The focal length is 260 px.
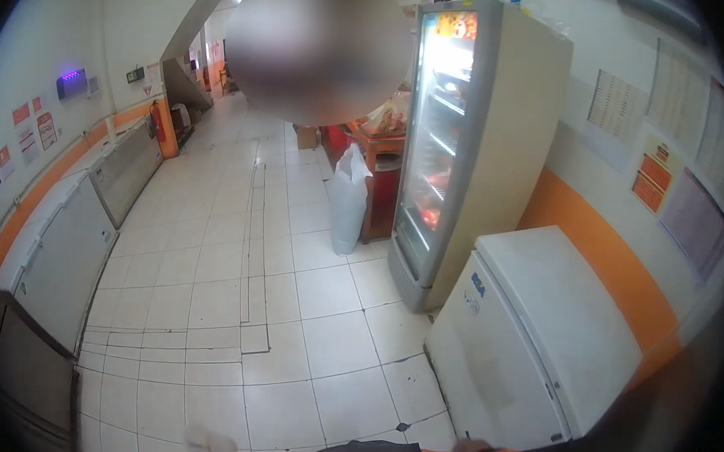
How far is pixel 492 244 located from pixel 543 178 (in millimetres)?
511

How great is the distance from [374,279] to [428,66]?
53.97 inches

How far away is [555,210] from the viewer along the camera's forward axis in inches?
38.48

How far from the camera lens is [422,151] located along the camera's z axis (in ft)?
4.402

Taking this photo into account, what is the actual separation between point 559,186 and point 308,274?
1625 millimetres

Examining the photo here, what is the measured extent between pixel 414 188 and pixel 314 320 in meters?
1.003

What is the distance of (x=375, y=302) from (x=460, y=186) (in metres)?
0.965

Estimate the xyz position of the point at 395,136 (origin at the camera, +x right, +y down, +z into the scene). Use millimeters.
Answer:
(216, -566, 1566)

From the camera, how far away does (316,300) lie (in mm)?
1608

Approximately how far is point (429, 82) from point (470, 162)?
49.4 centimetres

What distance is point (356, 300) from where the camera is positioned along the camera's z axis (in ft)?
5.320

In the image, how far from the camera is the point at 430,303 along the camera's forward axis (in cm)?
148.7

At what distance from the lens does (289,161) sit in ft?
9.432

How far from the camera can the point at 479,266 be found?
88.1 centimetres

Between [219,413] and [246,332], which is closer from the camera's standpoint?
[219,413]

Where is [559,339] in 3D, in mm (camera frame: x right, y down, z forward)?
(574, 331, 529)

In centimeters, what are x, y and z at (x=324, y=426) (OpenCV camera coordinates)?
(-17.3, 101.0, 99.8)

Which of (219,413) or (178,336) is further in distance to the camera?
(178,336)

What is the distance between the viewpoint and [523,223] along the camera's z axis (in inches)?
44.49

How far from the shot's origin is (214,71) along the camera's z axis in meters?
6.298
